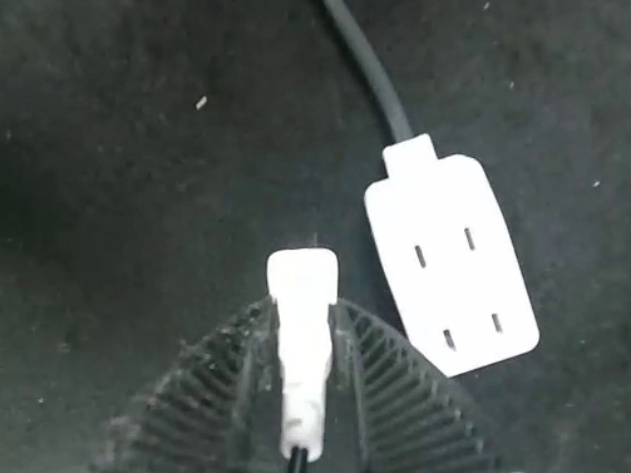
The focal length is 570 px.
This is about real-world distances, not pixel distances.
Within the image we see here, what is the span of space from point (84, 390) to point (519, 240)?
0.408 ft

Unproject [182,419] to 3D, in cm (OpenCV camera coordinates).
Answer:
(-2.1, 3.0, 9.3)

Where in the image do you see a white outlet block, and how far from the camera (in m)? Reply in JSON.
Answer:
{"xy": [450, 259], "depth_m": 0.131}

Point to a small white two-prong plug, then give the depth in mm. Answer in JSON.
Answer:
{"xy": [300, 280], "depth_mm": 128}

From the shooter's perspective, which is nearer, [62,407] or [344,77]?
[344,77]

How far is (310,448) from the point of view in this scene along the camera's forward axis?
11.8cm

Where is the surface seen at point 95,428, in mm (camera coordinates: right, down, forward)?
(-61, 53, 161)

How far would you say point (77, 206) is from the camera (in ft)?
0.482

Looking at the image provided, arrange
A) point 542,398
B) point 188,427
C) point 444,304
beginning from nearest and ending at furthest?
1. point 188,427
2. point 444,304
3. point 542,398

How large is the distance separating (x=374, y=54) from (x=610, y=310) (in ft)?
0.304

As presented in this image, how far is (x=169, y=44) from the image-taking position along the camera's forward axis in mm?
138

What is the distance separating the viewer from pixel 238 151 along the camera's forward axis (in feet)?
0.470

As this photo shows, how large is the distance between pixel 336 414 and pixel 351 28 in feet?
0.333

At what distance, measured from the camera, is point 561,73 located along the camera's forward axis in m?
0.138

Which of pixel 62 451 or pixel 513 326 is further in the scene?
pixel 62 451

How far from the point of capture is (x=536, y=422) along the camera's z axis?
0.525 feet

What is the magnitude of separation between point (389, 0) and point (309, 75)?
1.00 inches

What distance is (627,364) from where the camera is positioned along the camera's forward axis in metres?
0.156

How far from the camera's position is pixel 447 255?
0.131m
